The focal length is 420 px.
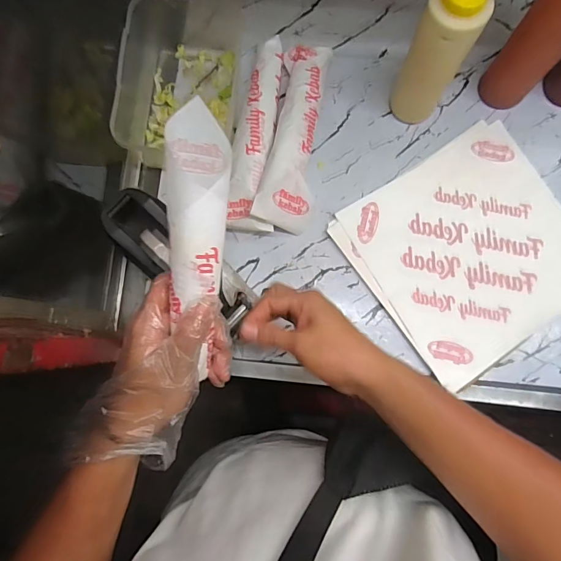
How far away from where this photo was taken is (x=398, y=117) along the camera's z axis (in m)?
0.534

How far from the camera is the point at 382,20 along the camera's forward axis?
22.06 inches

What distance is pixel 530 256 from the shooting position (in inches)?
20.04

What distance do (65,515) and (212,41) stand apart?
0.566m

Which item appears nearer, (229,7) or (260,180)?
(260,180)

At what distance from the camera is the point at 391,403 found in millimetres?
355

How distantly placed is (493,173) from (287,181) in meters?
0.260

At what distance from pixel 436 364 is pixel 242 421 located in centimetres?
110.2

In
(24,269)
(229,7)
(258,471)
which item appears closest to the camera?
(258,471)

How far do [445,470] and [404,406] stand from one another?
0.066 meters

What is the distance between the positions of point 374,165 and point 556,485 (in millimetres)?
391

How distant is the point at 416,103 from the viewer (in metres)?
0.491

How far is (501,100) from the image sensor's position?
0.508 metres

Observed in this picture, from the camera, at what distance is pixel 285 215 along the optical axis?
50.3 cm

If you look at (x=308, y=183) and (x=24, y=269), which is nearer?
(x=24, y=269)

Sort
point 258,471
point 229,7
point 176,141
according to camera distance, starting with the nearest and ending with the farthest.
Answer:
point 176,141 < point 258,471 < point 229,7

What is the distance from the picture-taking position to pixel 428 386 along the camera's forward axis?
0.349 meters

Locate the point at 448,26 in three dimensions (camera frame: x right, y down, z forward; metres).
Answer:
(0.154, -0.233, 0.381)

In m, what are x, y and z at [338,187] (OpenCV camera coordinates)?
(0.076, -0.122, 0.541)

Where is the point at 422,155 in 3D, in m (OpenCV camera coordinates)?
(0.184, -0.161, 0.538)

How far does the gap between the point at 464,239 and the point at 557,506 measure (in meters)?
0.306

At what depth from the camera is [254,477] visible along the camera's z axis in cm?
40.9

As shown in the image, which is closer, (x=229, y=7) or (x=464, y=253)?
(x=464, y=253)
